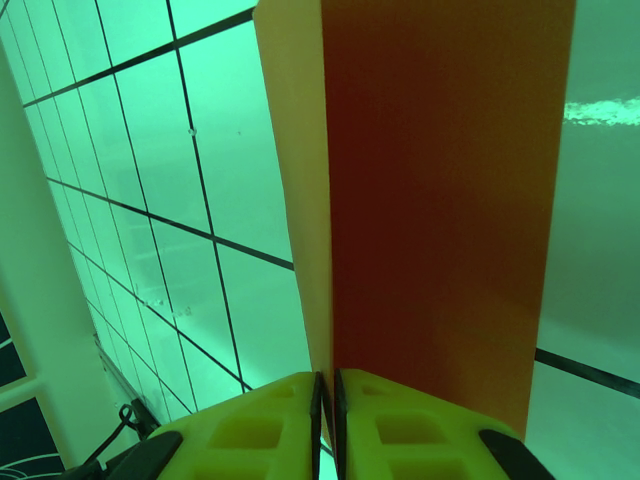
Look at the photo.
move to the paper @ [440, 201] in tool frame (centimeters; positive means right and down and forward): [+3.0, -3.5, +3.3]
